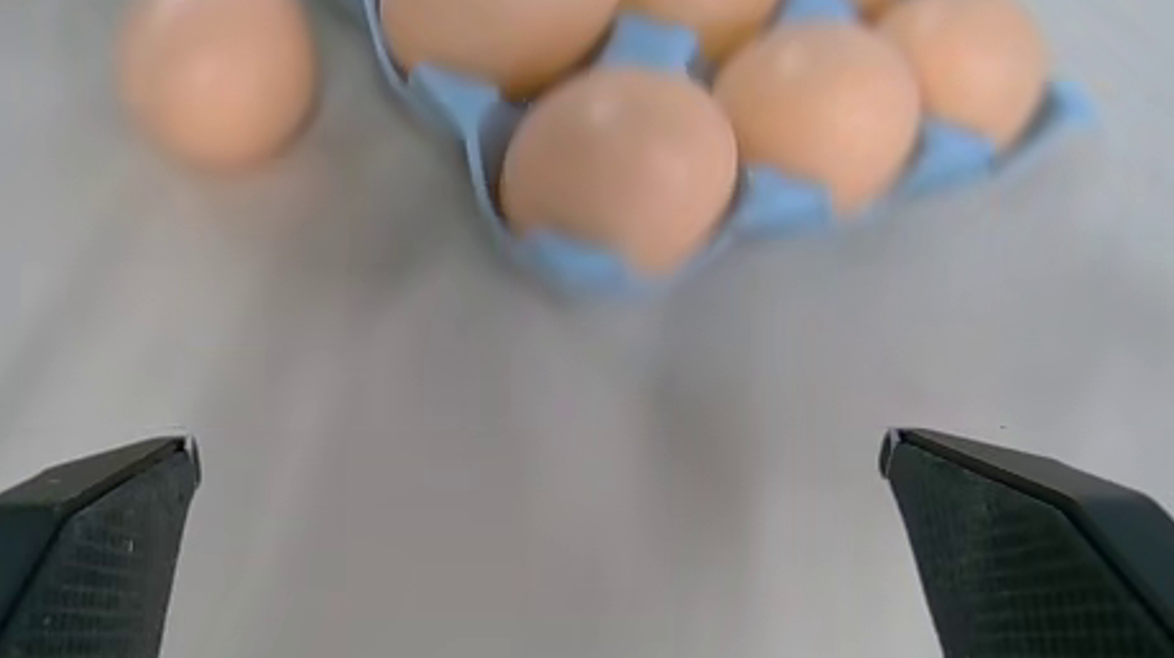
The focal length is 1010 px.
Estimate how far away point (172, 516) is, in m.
0.096
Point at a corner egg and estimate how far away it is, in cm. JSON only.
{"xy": [820, 95], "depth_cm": 19.6}
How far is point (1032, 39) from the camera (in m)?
0.218
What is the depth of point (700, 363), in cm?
20.1
